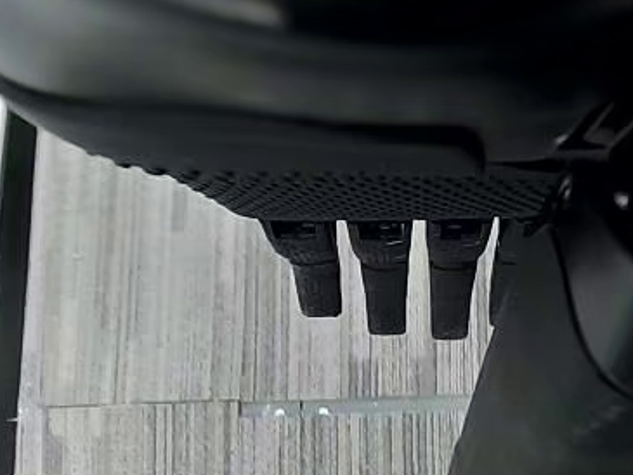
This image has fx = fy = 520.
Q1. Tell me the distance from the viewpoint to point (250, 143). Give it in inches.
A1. 2.6 inches

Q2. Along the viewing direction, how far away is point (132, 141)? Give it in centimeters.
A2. 7.0 centimeters

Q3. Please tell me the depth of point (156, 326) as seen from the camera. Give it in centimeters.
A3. 66.2 centimeters

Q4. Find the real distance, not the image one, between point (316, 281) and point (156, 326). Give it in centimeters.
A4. 53.6 centimeters

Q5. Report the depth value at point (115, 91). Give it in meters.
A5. 0.062 meters

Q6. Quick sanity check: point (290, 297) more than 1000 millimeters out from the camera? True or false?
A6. false

